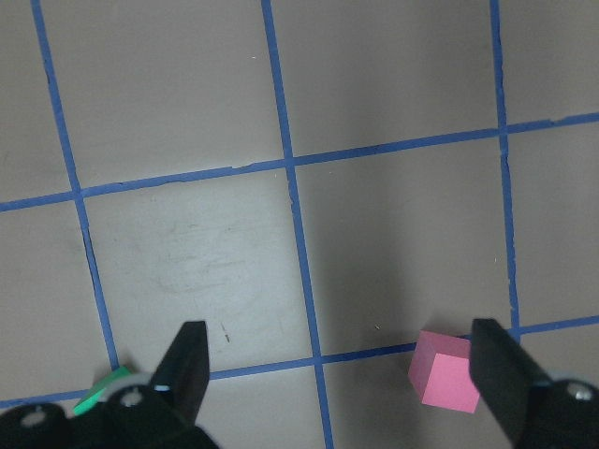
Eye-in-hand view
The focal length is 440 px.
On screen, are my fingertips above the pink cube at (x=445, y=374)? Yes.
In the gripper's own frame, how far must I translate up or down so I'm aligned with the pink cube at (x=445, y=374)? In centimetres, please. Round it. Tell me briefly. Shift 18 centimetres down.
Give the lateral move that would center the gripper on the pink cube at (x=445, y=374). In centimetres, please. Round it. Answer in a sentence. The sideways correction needed to align the end effector with the pink cube at (x=445, y=374) is 13 centimetres to the right.
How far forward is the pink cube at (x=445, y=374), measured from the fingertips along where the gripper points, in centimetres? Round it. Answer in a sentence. Measured along the approach axis, the fingertips are short of the pink cube at (x=445, y=374) by 28 centimetres.
